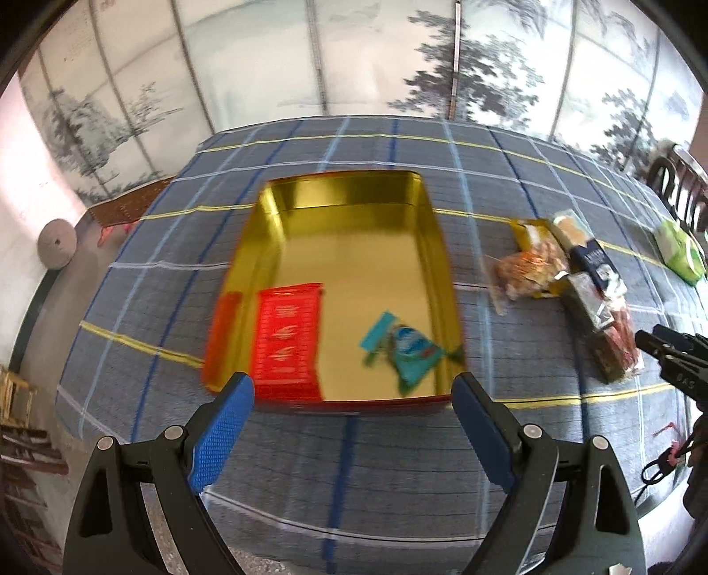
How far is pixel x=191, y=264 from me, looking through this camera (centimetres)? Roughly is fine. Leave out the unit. 29
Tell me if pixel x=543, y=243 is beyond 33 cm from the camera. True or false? false
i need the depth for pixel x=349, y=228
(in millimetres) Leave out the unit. 291
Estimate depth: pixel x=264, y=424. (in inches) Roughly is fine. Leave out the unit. 7
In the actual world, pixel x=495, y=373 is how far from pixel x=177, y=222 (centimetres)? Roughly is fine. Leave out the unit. 45
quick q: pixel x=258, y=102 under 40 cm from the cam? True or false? false
